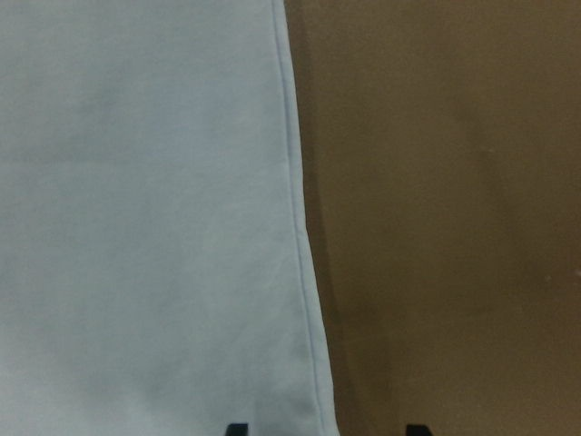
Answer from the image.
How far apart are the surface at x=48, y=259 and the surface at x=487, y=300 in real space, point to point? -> 16.2 cm.
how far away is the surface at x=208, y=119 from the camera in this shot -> 15.3 cm.
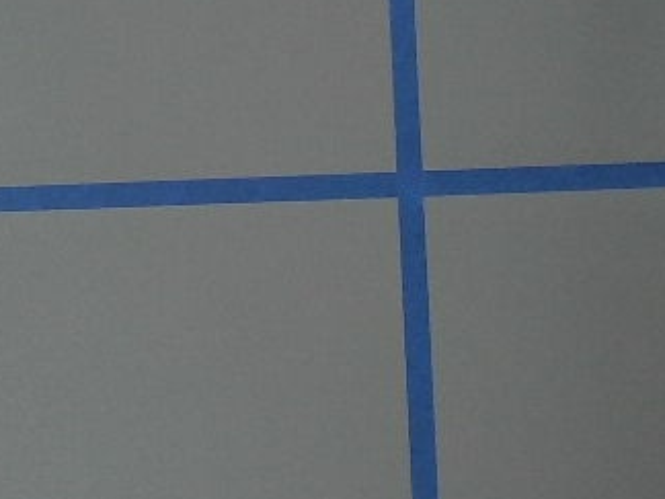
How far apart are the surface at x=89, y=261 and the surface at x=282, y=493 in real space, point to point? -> 12.0 cm.
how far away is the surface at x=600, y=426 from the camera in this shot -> 39.0 cm.
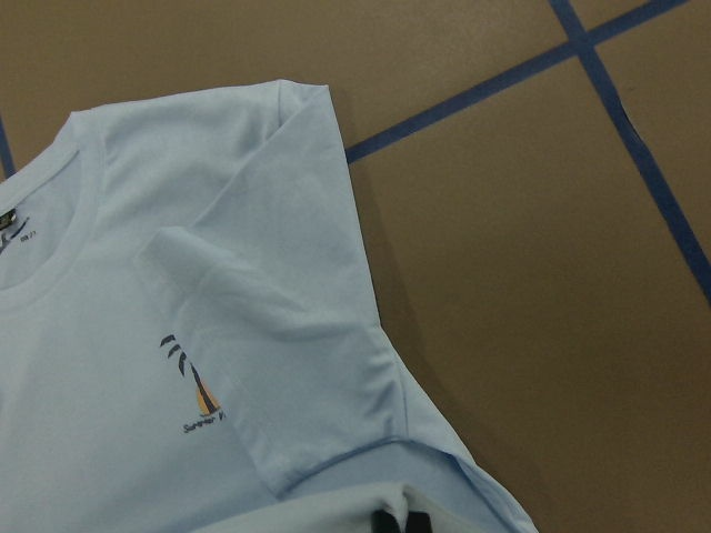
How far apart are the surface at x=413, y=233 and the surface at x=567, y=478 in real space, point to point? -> 15.7 cm.
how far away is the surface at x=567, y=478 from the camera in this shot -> 27.2 cm.
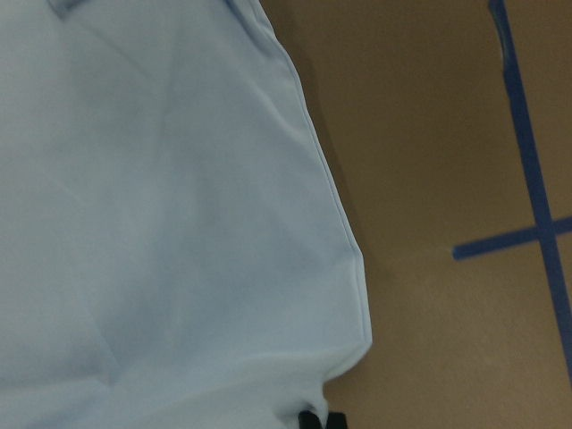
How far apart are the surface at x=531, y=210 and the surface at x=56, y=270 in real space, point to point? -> 32.2 cm.
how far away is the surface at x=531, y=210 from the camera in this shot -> 25.9 cm.
